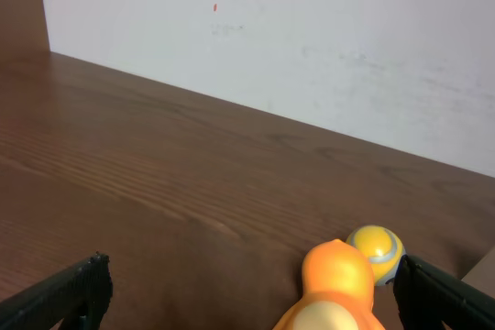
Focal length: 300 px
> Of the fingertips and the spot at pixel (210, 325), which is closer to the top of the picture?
the fingertips
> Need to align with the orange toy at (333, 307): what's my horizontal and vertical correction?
right 0.058 meters; down 0.103 meters
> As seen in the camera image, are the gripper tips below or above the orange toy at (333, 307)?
above
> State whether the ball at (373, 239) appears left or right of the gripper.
right
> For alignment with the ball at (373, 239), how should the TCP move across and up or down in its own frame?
right 0.120 meters; down 0.116 meters
